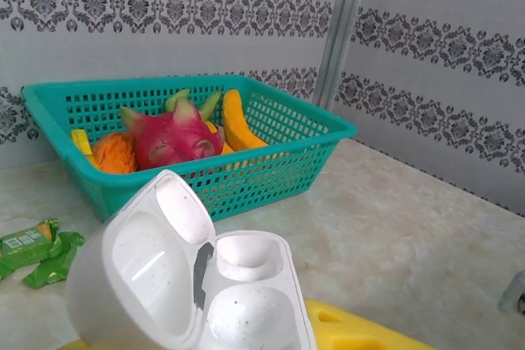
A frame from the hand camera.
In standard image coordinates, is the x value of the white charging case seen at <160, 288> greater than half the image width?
No.
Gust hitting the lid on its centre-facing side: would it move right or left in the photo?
Left.
